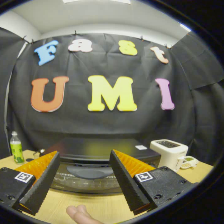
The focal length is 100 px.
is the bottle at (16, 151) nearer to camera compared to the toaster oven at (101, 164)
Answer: Nope.
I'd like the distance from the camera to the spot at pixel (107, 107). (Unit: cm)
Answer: 69.7 cm.
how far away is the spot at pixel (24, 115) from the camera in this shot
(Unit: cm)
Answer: 55.5 cm.
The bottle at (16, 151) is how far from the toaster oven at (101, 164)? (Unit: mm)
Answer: 432 mm.
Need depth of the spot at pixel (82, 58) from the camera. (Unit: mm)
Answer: 775 mm.
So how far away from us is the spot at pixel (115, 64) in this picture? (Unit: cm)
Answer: 82.5 cm.
